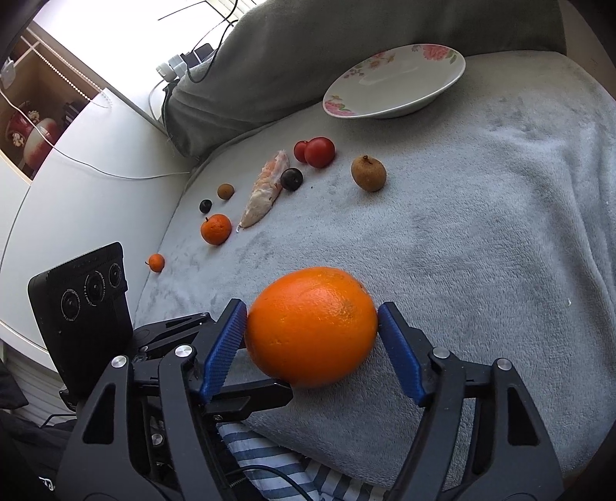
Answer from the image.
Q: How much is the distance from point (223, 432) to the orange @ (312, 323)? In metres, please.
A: Best guess: 0.153 meters.
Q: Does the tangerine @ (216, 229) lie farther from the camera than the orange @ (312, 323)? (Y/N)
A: Y
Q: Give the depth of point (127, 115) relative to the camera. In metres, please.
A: 0.406 meters.
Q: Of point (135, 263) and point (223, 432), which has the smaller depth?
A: That's point (223, 432).
